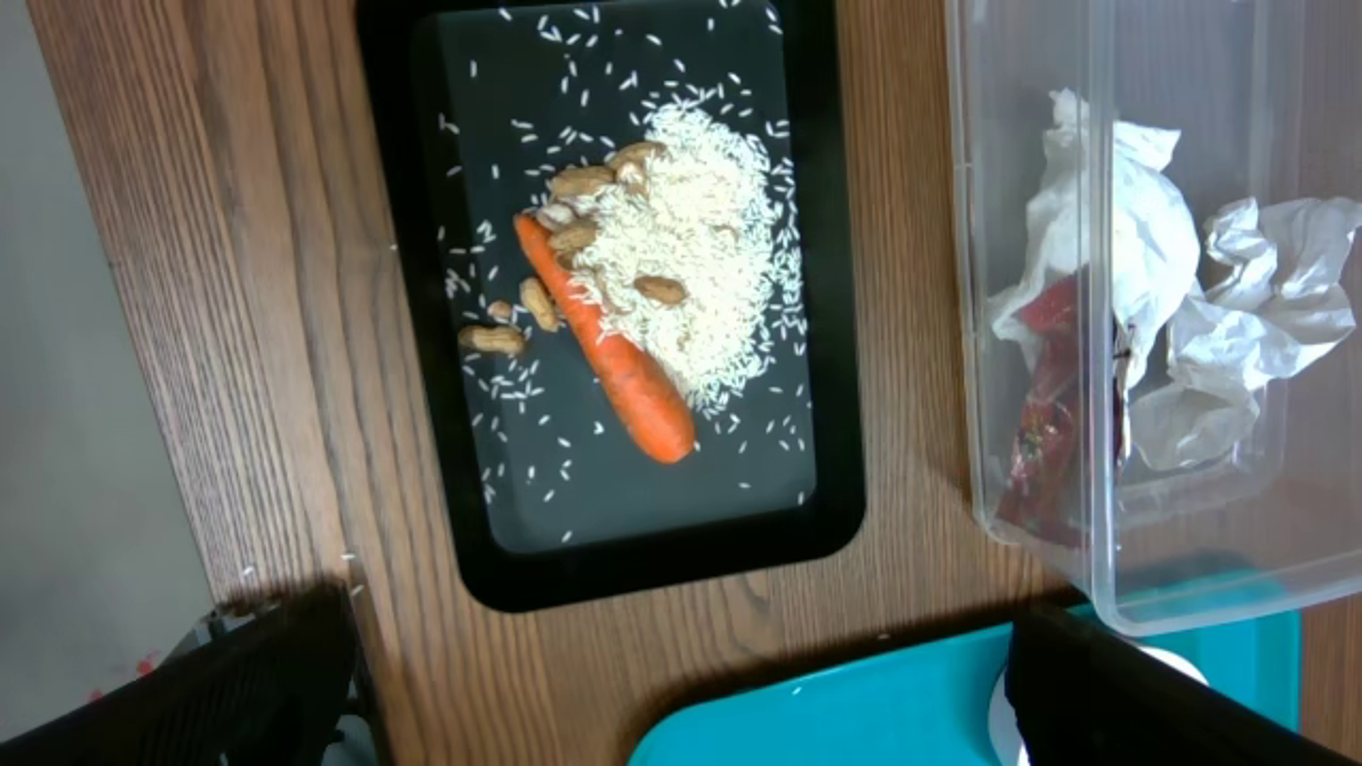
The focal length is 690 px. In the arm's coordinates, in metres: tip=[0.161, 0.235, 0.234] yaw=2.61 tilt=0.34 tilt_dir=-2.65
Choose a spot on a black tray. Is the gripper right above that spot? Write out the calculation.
Black tray: at (645, 524)
Where the gripper would land: (590, 374)
Error right in the image ≈ 0.027 m
Error up in the image ≈ -0.077 m
Image right, in the arm's axes = (cos(yaw), sin(yaw)) = (cos(2.61), sin(2.61)) = (-0.862, 0.507)
Image up, in the arm's axes = (-sin(yaw), cos(yaw)) = (-0.507, -0.862)
Move = error right × image right + error up × image up = 0.027 × (-0.862, 0.507) + (-0.077) × (-0.507, -0.862) = (0.016, 0.080) m
Goal = tip + move = (0.161, 0.235) + (0.016, 0.080) = (0.177, 0.315) m
Distance to move = √(0.016² + 0.080²) = 0.082 m
Lined up (within 0.02 m)? 0.082 ≥ 0.02, so no
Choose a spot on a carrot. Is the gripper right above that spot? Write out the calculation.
Carrot: at (650, 407)
Where the gripper would land: (590, 374)
Error right in the image ≈ 0.025 m
Error up in the image ≈ -0.012 m
Image right, in the arm's axes = (cos(yaw), sin(yaw)) = (cos(2.61), sin(2.61)) = (-0.862, 0.507)
Image up, in the arm's axes = (-sin(yaw), cos(yaw)) = (-0.507, -0.862)
Move = error right × image right + error up × image up = 0.025 × (-0.862, 0.507) + (-0.012) × (-0.507, -0.862) = (-0.015, 0.023) m
Goal = tip + move = (0.161, 0.235) + (-0.015, 0.023) = (0.146, 0.258) m
Distance to move = √((-0.015)² + 0.023²) = 0.027 m
Lined up (within 0.02 m)? 0.027 ≥ 0.02, so no
